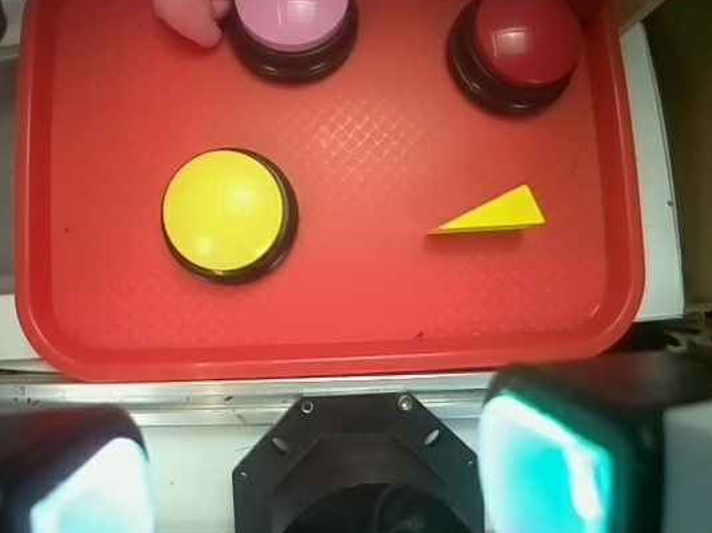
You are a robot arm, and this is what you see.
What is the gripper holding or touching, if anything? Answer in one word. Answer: Nothing
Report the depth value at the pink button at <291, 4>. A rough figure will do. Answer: 27 cm
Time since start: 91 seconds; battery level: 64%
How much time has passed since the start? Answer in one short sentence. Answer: 91 seconds have passed since the start.
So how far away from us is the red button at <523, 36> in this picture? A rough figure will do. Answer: 28 cm
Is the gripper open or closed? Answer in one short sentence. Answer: The gripper is open.
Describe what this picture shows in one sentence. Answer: A gripper's camera looks down at a red tray holding round yellow, pink and red buttons with dark bases, a yellow wedge, and a pink object partly in view at the top.
